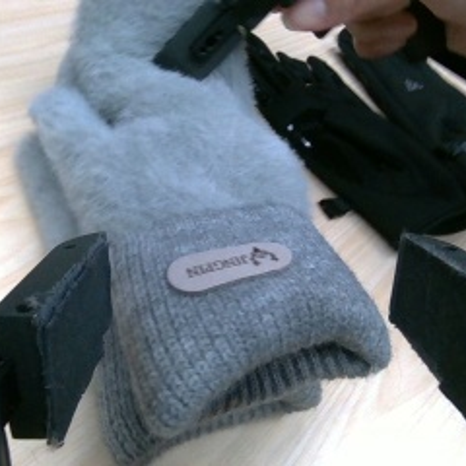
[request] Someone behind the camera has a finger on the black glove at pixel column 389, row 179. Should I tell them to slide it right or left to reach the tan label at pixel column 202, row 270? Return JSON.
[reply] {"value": "left"}
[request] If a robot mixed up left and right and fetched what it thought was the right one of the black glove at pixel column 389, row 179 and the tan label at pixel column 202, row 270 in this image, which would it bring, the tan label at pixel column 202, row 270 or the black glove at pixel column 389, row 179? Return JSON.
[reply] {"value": "the tan label"}
